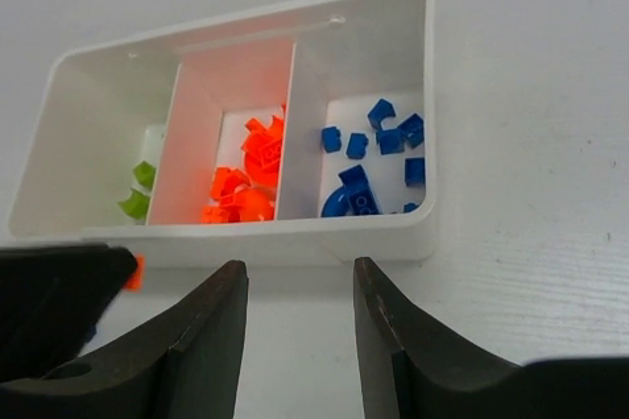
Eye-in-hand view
### Would rotating the camera to the left push the tiny blue brick at (413, 173) further from the centre of view?
yes

### To centre the tiny blue brick at (413, 173) by extending the frame, which side should I extend, left or right?
right

